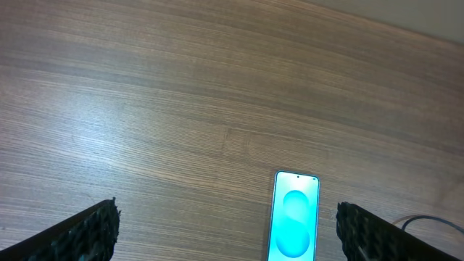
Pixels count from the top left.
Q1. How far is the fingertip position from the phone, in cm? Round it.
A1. 29cm.

